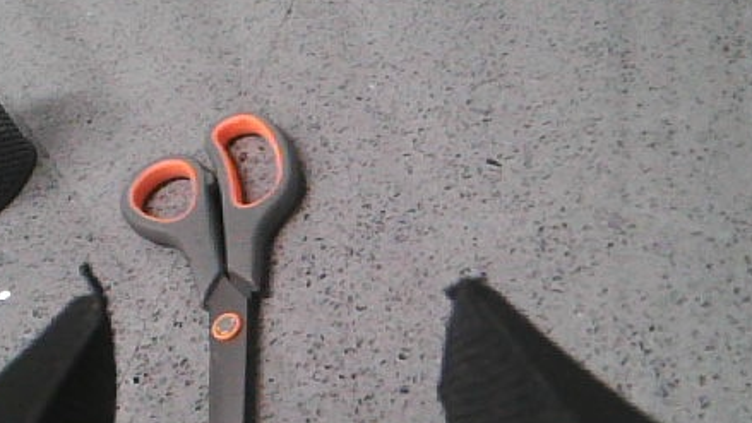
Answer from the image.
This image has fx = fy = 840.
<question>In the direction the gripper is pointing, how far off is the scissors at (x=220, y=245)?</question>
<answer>about 19.1 cm</answer>
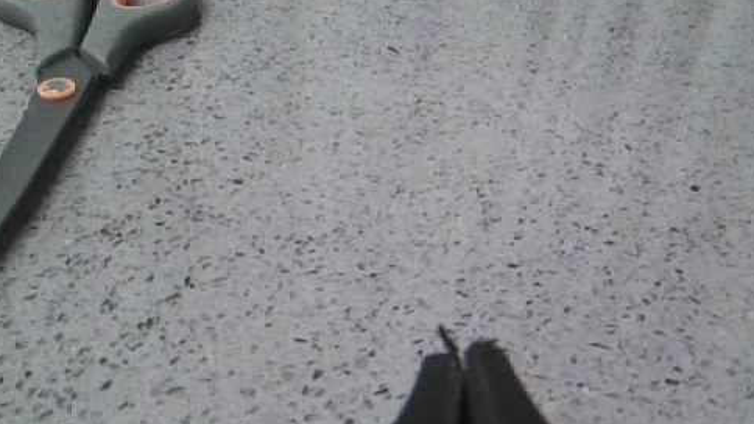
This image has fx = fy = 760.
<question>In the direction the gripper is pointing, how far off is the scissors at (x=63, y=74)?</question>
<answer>about 14.9 cm</answer>
